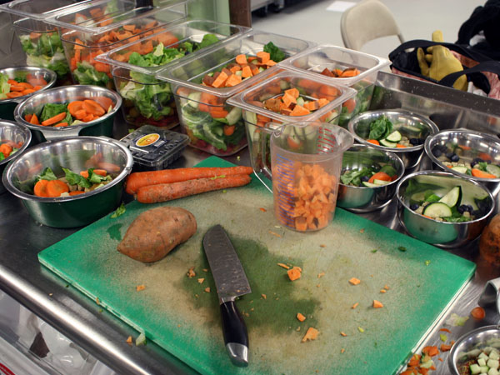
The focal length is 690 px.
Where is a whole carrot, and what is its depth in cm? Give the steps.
Pixel: (179, 176)
Endpoints: (127, 181), (251, 167)
Size in the image = sqrt((251 - 127)^2 + (181 - 167)^2) = 125 px
Actual size: about 24.1 cm
Depth = focal length * actual size / size in the image = 690 * 24.1 / 125 = 133.0 cm
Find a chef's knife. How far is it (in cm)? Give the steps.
Pixel: (228, 290)
Endpoints: (217, 225), (242, 365)
Size in the image = sqrt((242 - 217)^2 + (365 - 225)^2) = 142 px
Actual size: about 23.4 cm
Depth = focal length * actual size / size in the image = 690 * 23.4 / 142 = 113.7 cm
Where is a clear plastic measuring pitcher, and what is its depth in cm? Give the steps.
Pixel: (306, 172)
Endpoints: (299, 231), (312, 122)
Size in the image = sqrt((312 - 299)^2 + (231 - 122)^2) = 110 px
Actual size: about 19.5 cm
Depth = focal length * actual size / size in the image = 690 * 19.5 / 110 = 122.3 cm
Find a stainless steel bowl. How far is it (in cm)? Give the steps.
Pixel: (67, 97)
Endpoints: (14, 115), (119, 107)
Size in the image = sqrt((119 - 14)^2 + (115 - 107)^2) = 105 px
Actual size: about 22.6 cm
Depth = focal length * actual size / size in the image = 690 * 22.6 / 105 = 148.5 cm
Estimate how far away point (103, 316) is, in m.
1.139
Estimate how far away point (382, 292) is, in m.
1.143
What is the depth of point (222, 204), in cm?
132.7
